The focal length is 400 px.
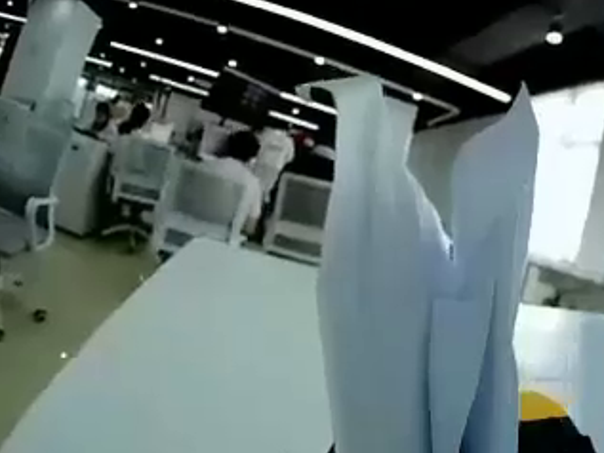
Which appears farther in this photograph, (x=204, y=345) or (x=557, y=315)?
(x=557, y=315)

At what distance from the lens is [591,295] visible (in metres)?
2.278

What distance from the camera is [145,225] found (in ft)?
11.688

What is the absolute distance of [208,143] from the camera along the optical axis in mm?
2942

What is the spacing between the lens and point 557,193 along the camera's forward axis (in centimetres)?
327.2

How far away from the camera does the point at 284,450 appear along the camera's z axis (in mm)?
308

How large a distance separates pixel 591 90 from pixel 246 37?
4.655 m

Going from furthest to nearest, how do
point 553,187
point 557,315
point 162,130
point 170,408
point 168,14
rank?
point 168,14
point 162,130
point 553,187
point 557,315
point 170,408

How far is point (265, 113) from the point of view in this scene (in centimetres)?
314.4

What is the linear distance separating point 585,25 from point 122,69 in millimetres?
6534

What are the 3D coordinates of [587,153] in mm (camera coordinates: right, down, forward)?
(2563, -663, 2929)

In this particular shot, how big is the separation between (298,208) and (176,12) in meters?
4.335

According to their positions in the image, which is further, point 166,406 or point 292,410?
point 292,410

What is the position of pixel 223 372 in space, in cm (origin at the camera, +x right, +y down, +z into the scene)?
(-9.7, 15.7, 42.2)

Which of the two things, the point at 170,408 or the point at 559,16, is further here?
the point at 559,16

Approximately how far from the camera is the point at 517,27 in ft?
9.437

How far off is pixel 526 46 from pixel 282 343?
12.546ft

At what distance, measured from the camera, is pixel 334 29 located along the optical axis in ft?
12.575

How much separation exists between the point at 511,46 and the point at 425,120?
2514 millimetres

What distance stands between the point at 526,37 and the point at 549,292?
7.749ft

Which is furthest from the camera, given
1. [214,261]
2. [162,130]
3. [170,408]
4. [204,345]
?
[162,130]

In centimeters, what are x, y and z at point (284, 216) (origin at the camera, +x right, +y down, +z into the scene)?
(-11.0, -6.4, 255.9)

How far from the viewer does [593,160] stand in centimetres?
283.8
